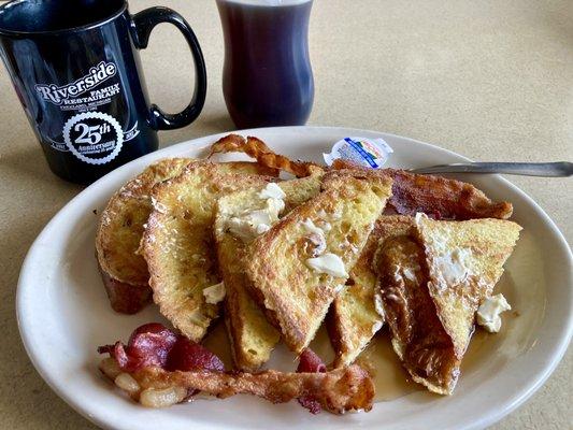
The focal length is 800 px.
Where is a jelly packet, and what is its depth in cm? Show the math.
Position in the image: (360, 152)
Edges: (323, 154), (392, 152)
Size in pixels = sqrt((392 - 323)^2 + (154 - 152)^2) = 69 px
Actual size: about 4.0 cm
Distance from the camera = focal length * actual size / size in pixels = 800 * 4.0 / 69 = 46.4 cm
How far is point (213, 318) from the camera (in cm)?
36.9
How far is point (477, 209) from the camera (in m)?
0.418
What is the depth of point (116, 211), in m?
0.407
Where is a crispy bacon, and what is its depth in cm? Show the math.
Position in the image: (203, 371)
Edges: (102, 360), (373, 392)
Size in pixels = sqrt((373 - 102)^2 + (392 - 360)^2) = 273 px
Actual size: about 11.5 cm
Distance from the camera = focal length * actual size / size in pixels = 800 * 11.5 / 273 = 33.7 cm
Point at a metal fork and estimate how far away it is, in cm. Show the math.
Position in the image: (502, 168)
Edges: (410, 170), (571, 168)
Size in pixels = sqrt((571 - 410)^2 + (170 - 168)^2) = 161 px
Actual size: about 9.0 cm
Distance from the camera = focal length * actual size / size in pixels = 800 * 9.0 / 161 = 44.7 cm
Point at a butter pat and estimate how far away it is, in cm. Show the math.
Position in the image: (256, 219)
Edges: (233, 234), (283, 201)
Size in pixels = sqrt((283 - 233)^2 + (234 - 201)^2) = 60 px
Actual size: about 2.9 cm
Distance from the camera = focal length * actual size / size in pixels = 800 * 2.9 / 60 = 38.7 cm
